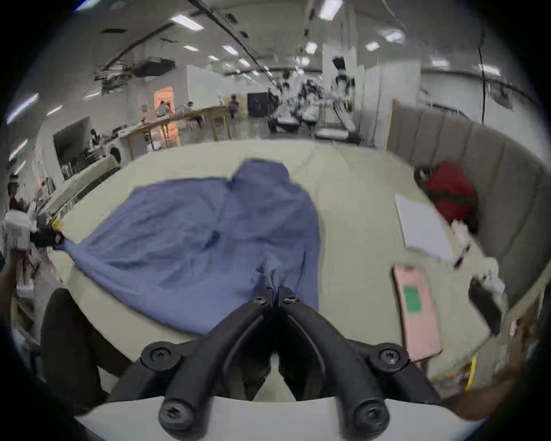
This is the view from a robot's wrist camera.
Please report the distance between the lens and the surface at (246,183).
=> 401 mm.
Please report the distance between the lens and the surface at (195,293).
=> 197 mm.
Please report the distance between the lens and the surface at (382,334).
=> 148 mm.
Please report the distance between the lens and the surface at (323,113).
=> 3467 mm.
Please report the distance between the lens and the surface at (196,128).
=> 5235 mm.
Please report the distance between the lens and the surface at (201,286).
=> 208 mm.
